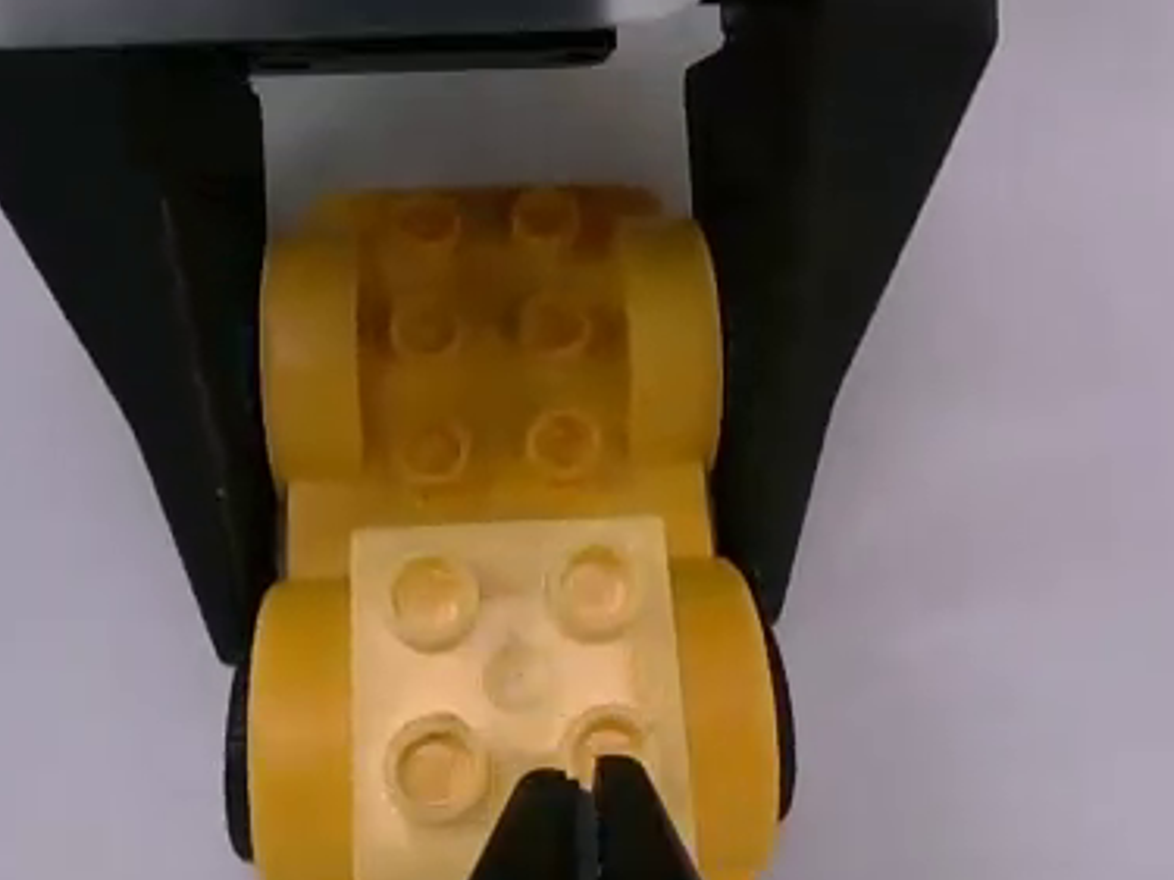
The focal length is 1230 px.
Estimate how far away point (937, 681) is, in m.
0.163
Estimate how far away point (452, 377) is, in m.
0.142
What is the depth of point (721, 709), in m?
0.123
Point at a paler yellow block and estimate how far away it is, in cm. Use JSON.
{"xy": [508, 602], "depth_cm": 12.3}
